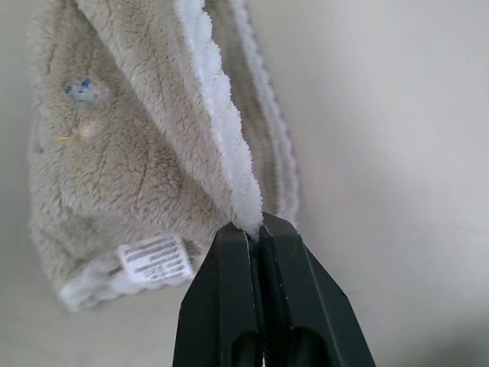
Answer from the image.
The span of the white label from edge to edge is 2 centimetres.
